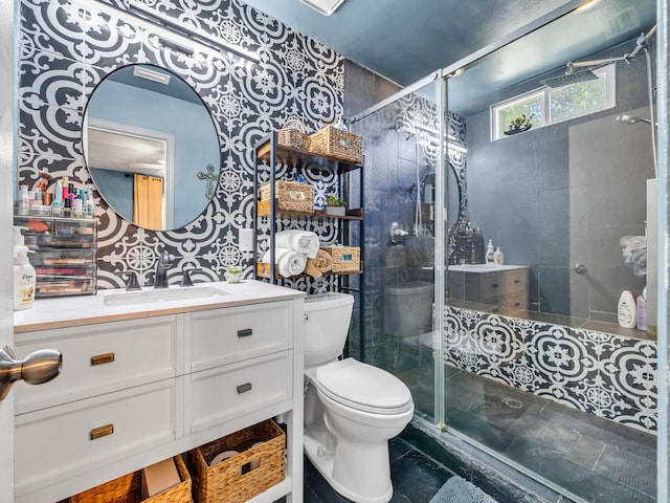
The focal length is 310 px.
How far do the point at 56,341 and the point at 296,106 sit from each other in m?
1.67

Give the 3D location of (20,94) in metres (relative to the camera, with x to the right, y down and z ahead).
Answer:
(-1.18, -0.59, 1.16)

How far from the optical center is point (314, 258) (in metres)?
1.69

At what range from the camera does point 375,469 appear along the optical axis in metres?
1.34

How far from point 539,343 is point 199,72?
2.58m

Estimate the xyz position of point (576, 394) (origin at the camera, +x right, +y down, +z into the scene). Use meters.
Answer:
(1.47, 0.87, 1.88)

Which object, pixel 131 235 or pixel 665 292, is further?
pixel 131 235

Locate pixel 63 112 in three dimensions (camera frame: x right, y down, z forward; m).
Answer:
(-1.09, -0.56, 1.24)

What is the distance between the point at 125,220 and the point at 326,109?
4.58 feet

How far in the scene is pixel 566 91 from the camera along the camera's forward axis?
74.0 inches

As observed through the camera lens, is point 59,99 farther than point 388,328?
No

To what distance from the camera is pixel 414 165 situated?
202cm

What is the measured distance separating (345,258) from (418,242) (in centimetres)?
49

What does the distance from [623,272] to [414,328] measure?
1.15 m

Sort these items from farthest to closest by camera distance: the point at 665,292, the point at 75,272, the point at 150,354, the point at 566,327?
the point at 566,327 → the point at 75,272 → the point at 150,354 → the point at 665,292

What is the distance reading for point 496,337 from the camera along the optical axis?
2137 mm

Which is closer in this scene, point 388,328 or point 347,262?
point 347,262

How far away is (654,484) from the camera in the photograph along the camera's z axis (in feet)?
4.27

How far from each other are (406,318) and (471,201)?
88 centimetres

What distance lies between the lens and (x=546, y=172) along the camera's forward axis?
204cm

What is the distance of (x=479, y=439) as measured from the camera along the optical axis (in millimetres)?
1625

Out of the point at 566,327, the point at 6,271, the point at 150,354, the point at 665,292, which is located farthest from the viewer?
the point at 566,327

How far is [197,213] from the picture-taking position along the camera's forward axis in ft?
5.07
